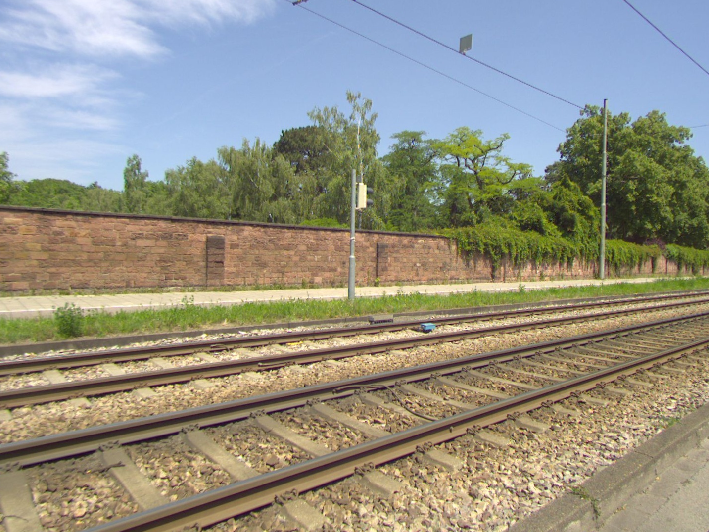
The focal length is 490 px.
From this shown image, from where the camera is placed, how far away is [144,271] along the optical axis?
13.4 m

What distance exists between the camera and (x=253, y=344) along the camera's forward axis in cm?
801

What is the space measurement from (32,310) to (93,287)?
305 centimetres

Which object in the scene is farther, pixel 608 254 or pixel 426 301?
pixel 608 254

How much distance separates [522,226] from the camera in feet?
93.2

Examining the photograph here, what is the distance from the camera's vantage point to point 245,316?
30.2 feet

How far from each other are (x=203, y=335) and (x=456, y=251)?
15.8 metres

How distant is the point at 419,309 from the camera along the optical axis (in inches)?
475

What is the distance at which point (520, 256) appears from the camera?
25354mm

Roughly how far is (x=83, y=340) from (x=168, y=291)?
6.74 meters

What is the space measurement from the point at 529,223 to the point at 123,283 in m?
22.4

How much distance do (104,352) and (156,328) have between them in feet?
5.11

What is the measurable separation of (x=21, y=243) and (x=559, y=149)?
188ft

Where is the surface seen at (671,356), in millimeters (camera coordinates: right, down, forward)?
(4923, 1344, 7667)

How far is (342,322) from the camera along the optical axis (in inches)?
401

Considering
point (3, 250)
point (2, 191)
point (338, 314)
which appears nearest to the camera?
point (338, 314)

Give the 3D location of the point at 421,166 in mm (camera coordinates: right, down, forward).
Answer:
(9940, -14171, 72883)

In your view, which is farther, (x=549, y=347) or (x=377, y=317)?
(x=377, y=317)

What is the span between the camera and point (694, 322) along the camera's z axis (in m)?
12.5

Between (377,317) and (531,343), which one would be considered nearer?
(531,343)

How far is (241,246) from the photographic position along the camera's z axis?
15232 mm

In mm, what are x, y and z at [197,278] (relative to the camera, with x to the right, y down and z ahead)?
(-4599, 367, 14349)

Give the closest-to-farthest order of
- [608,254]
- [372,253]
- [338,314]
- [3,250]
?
[338,314], [3,250], [372,253], [608,254]
